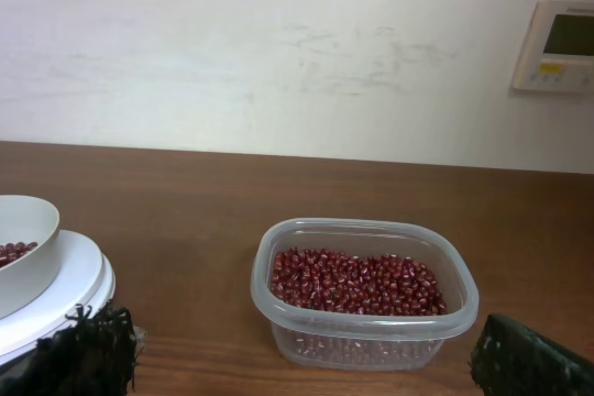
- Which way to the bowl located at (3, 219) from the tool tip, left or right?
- left
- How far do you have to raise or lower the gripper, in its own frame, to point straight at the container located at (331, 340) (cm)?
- down by 11.7 cm
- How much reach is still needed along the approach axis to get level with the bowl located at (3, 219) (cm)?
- 19.0 cm
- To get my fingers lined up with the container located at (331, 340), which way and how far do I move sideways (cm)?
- right by 1.4 cm
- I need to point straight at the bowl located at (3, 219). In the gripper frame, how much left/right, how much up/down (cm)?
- left by 26.0 cm and down by 7.0 cm
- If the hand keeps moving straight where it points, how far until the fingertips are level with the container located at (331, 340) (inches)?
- 4.2 in
